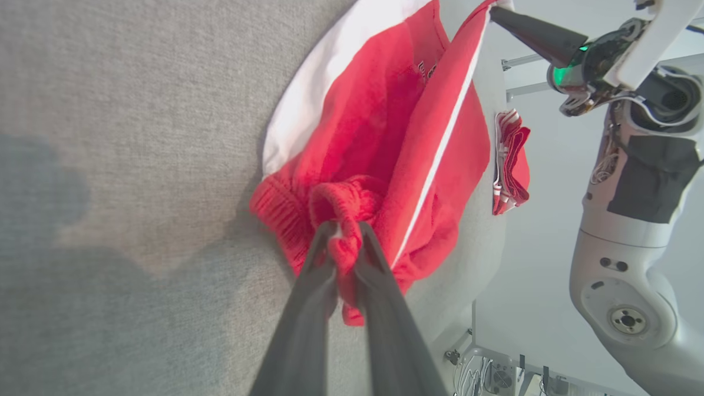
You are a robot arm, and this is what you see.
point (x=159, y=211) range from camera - 4.8in
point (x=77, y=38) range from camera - 4.0in
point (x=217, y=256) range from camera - 5.5in
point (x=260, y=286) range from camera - 6.3in
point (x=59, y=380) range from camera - 3.6in
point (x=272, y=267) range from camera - 6.6in
